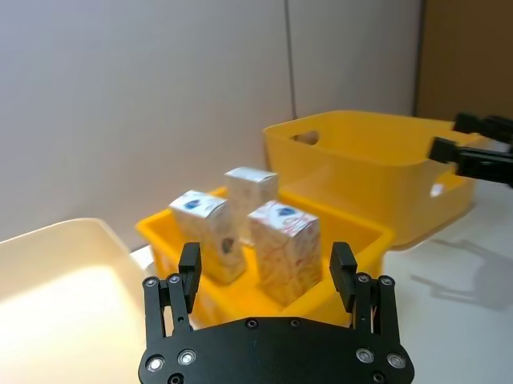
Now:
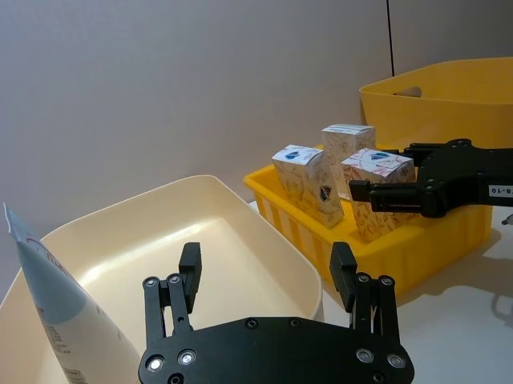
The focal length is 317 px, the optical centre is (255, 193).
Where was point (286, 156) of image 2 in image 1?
[186, 204]
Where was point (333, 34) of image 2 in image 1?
[238, 74]
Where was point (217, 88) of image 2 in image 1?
[108, 118]
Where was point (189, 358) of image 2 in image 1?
on the gripper
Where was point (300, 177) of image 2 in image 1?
[200, 229]
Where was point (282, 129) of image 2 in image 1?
[183, 166]
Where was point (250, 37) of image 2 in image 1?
[150, 66]
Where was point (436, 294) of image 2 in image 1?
hidden
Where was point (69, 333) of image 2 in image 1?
out of view
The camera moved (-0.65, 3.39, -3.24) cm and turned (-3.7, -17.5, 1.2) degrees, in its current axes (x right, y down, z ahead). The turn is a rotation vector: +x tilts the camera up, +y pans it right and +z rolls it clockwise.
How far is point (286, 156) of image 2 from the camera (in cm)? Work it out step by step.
In image 1: (186, 204)
Lens distortion: small
Without the rotation = (186, 204) rotated by (3.7, 17.5, -1.2) degrees = (284, 184)
Disparity in y = 184 - 156 = 28 px
Pixels from centre = 184 - 193 = -9 px
Depth = (focal length × move down - pixels from centre × move ahead) / disparity = (317 × 3.39 - (-9) × (-3.24)) / 28 = (1074.63 - 29.16) / 28 = 1045.47 / 28 = 37.3 cm
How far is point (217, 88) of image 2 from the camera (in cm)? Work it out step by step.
In image 1: (108, 118)
Lens distortion: small
Without the rotation = (108, 118) rotated by (3.7, 17.5, -1.2) degrees = (211, 105)
Disparity in y = 105 - 88 = 17 px
Pixels from centre = 105 - 193 = -88 px
Depth = (focal length × move down - pixels from centre × move ahead) / disparity = (317 × 3.39 - (-88) × (-3.24)) / 17 = (1074.63 - 285.12) / 17 = 789.51 / 17 = 46.4 cm
